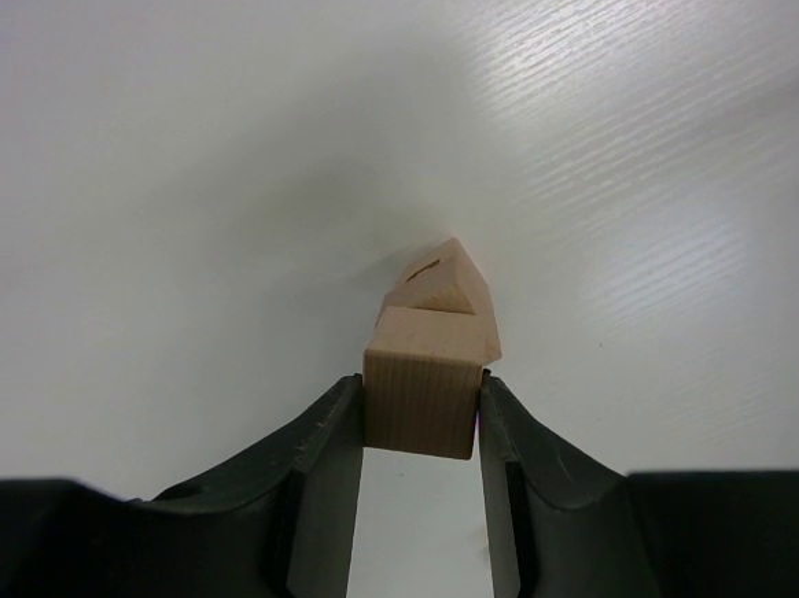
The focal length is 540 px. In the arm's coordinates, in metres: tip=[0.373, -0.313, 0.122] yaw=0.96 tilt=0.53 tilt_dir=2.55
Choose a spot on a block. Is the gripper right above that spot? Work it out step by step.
Block: at (422, 394)
Going straight down, the gripper lands at: (420, 384)
Error right in the image ≈ 0.001 m
Error up in the image ≈ 0.004 m
Image right, in the arm's axes = (cos(yaw), sin(yaw)) = (cos(0.96), sin(0.96)) = (0.574, 0.819)
Image up, in the arm's axes = (-sin(yaw), cos(yaw)) = (-0.819, 0.574)
Move = error right × image right + error up × image up = 0.001 × (0.574, 0.819) + 0.004 × (-0.819, 0.574) = (-0.003, 0.003) m
Goal = tip + move = (0.373, -0.313) + (-0.003, 0.003) = (0.370, -0.310) m
Distance to move = √((-0.003)² + 0.003²) = 0.004 m
Lined up (within 0.02 m)? 0.004 < 0.02, so yes
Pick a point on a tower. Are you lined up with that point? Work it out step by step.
Tower: at (449, 281)
Going straight down, the gripper lands at: (420, 384)
Error right in the image ≈ 0.008 m
Error up in the image ≈ 0.022 m
Image right, in the arm's axes = (cos(yaw), sin(yaw)) = (cos(0.96), sin(0.96)) = (0.574, 0.819)
Image up, in the arm's axes = (-sin(yaw), cos(yaw)) = (-0.819, 0.574)
Move = error right × image right + error up × image up = 0.008 × (0.574, 0.819) + 0.022 × (-0.819, 0.574) = (-0.013, 0.019) m
Goal = tip + move = (0.373, -0.313) + (-0.013, 0.019) = (0.360, -0.294) m
Distance to move = √((-0.013)² + 0.019²) = 0.023 m
Lined up (within 0.02 m)? 0.023 ≥ 0.02, so no
